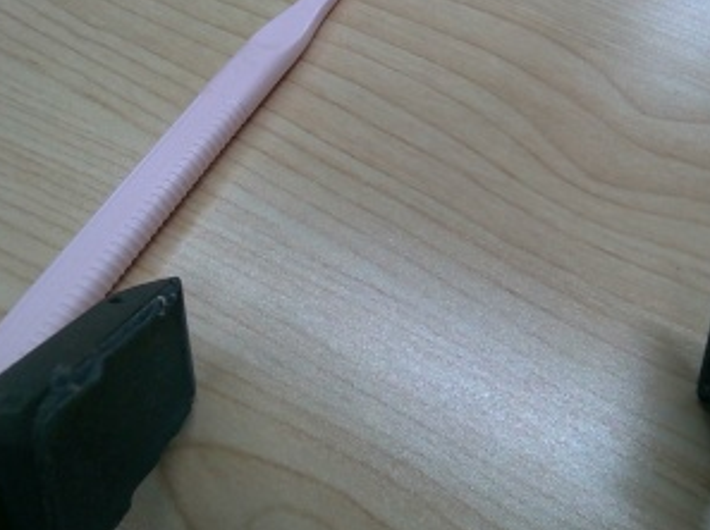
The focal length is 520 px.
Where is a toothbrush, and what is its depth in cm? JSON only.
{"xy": [87, 268], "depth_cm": 10.4}
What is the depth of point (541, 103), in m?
0.13
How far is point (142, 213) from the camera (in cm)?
11.1
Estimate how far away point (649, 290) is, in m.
0.11
